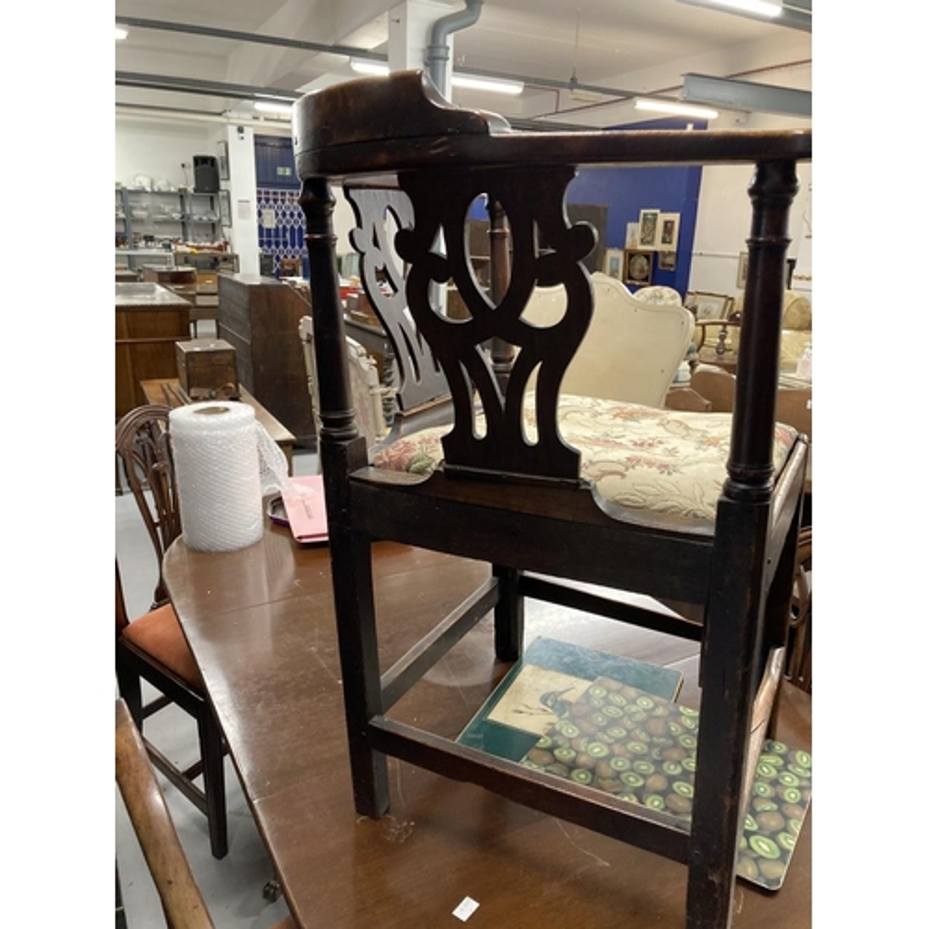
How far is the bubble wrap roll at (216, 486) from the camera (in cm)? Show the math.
Edge pixels: (210, 402), (222, 552)
Physical size ≈ 34.4 cm
Apparent size = √((222 - 210)² + (552 - 402)²) = 150 px
Focal length ≈ 720 px
Distance from the camera = focal length × physical size / apparent size = 720 × 34.4 / 150 = 165.1 cm
